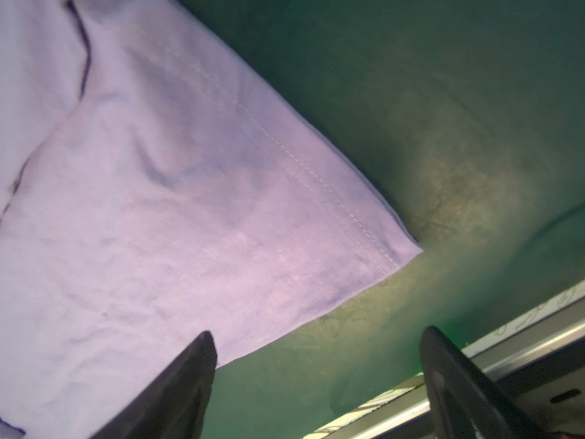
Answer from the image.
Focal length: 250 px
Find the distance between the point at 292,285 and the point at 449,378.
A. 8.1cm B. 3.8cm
A. 8.1cm

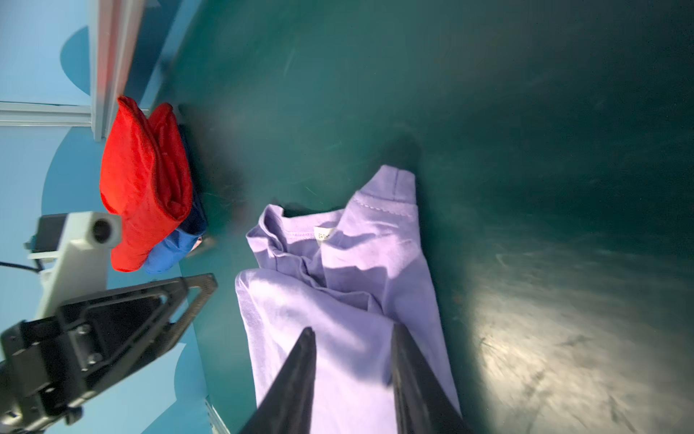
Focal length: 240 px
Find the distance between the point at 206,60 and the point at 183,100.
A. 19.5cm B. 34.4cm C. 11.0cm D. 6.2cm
C. 11.0cm

